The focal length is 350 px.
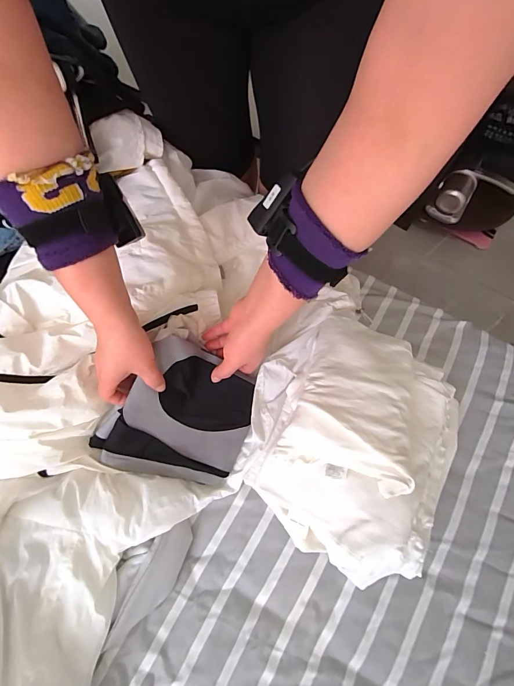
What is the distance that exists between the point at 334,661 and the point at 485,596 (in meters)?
0.206

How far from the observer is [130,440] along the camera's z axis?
0.456 meters

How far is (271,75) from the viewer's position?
0.483m

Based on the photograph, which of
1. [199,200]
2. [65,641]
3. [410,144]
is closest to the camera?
[410,144]

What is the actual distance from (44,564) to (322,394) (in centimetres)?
37.3

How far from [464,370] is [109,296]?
0.537 m

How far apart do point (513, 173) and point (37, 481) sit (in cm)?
161.4

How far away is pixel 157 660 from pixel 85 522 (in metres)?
0.186

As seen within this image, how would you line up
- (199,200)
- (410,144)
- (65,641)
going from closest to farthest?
(410,144) < (65,641) < (199,200)

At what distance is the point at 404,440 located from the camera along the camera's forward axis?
0.406 metres

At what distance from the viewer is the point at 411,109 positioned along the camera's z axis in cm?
22.2

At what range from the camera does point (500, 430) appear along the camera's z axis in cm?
51.5

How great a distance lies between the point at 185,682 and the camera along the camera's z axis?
40.4cm

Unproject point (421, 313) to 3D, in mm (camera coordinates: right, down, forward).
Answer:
(286, -52, 601)

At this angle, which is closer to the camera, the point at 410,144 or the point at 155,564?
the point at 410,144

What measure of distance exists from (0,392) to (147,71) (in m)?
0.459

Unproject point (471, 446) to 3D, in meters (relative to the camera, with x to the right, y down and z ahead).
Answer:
(0.317, 0.153, 0.511)

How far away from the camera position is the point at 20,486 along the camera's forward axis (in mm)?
416

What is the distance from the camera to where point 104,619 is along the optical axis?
394 mm

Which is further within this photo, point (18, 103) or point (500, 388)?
point (500, 388)

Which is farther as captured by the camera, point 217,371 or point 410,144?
point 217,371

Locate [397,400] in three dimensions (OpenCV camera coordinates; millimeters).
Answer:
(174, 71, 429)

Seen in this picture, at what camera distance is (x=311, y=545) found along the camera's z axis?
0.437m
